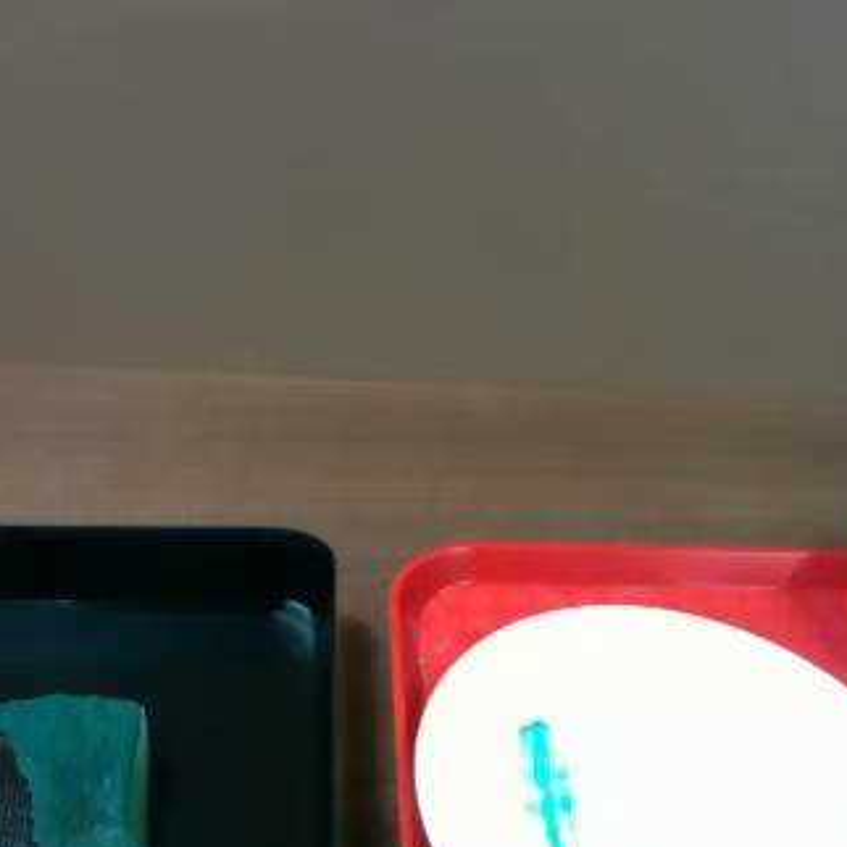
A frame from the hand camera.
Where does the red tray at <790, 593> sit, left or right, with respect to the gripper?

right

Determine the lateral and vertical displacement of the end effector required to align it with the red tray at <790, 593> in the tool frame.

16.7 cm to the right, 16.8 cm down

